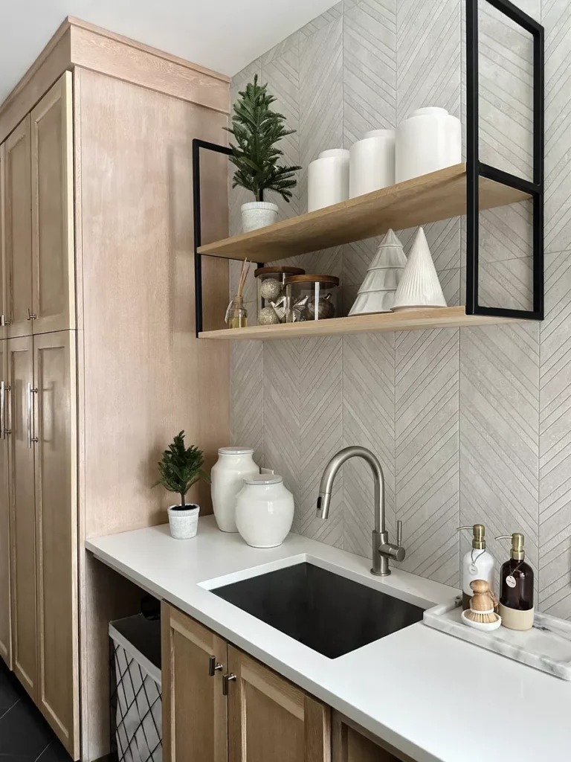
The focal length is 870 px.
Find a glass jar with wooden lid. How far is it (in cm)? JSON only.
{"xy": [273, 292], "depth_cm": 259.1}
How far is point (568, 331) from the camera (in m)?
2.097
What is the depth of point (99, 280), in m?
2.863
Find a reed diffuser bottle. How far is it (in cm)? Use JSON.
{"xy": [238, 303], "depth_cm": 273.9}
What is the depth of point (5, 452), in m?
3.454
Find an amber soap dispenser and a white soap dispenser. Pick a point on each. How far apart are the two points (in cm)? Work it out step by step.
Amber soap dispenser: pixel (516, 588), depth: about 204.8 cm
White soap dispenser: pixel (476, 563), depth: about 211.1 cm
Difference in the image plane: about 9.2 cm
Depth difference = 211.1 - 204.8 = 6.3 cm
Straight-line distance = sqrt(difference in the image plane^2 + depth difference^2) = sqrt(9.2^2 + 6.3^2) = 11.2 cm
